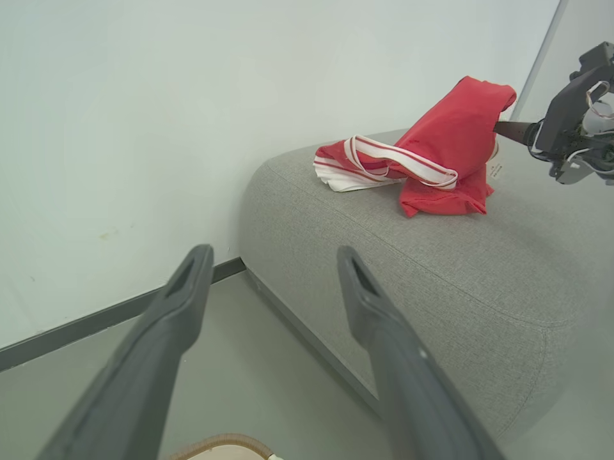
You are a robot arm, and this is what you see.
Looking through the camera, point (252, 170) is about 652 millimetres away.
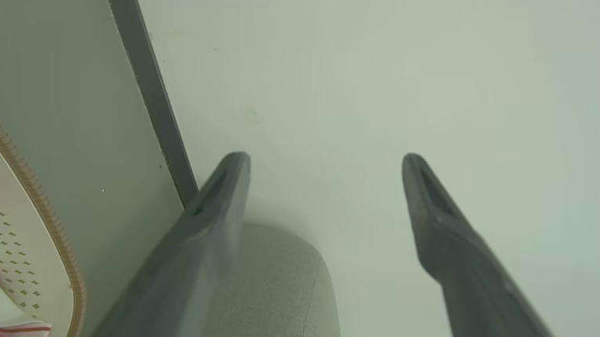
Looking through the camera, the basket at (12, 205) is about 343 millimetres away.
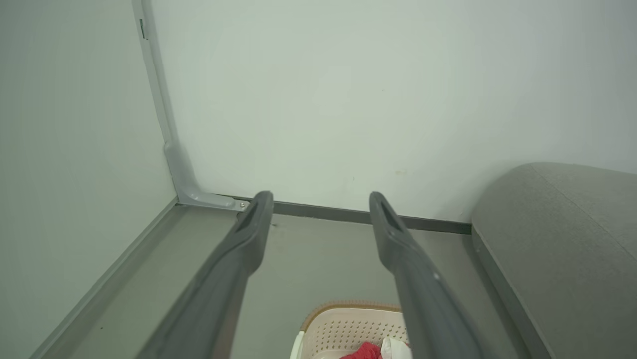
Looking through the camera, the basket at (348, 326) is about 452 millimetres away.
